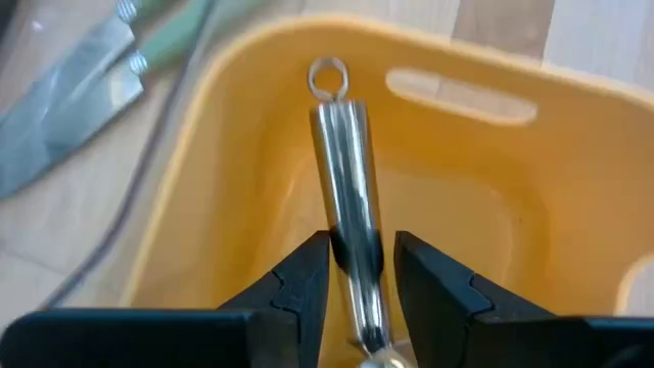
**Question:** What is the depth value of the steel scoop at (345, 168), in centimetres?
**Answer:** 9.7

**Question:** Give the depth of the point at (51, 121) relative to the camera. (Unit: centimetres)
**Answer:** 17.6

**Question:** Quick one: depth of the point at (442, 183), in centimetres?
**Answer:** 16.2

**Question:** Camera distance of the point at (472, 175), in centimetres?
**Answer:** 16.1

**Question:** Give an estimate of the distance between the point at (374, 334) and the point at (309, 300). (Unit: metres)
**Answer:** 0.045

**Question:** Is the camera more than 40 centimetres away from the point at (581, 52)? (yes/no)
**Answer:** No.

